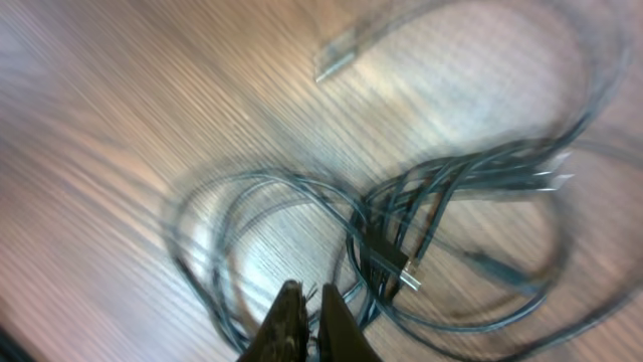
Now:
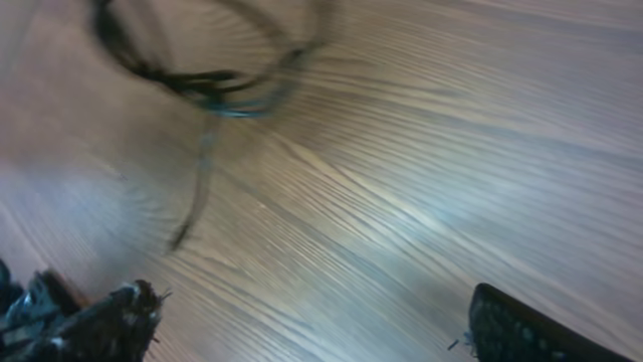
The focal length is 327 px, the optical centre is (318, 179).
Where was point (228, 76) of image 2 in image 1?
out of view
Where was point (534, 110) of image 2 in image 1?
out of view
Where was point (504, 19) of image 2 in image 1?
out of view
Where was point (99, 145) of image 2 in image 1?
out of view
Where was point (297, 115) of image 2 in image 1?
out of view
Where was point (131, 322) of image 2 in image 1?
on the gripper
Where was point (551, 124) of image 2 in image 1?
out of view
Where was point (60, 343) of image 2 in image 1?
on the gripper
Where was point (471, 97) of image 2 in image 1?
out of view
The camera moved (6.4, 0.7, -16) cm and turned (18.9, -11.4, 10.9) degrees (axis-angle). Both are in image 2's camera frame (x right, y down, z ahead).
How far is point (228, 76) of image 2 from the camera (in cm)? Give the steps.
Same point in image 1: out of view, so can't triangulate
Depth by eye ≈ 44.6 cm
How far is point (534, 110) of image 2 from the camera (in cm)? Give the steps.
Same point in image 1: out of view, so can't triangulate
Depth by eye ≈ 29.8 cm
